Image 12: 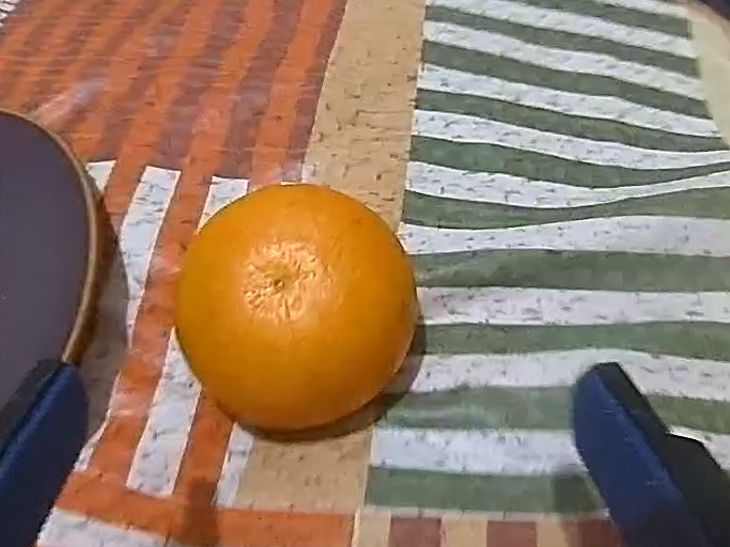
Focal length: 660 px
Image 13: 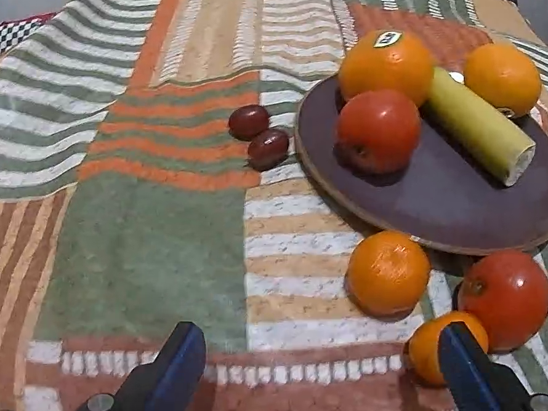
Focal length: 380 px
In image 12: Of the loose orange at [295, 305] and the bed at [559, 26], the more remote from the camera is the bed.
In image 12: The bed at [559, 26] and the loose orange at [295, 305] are 18.8 cm apart.
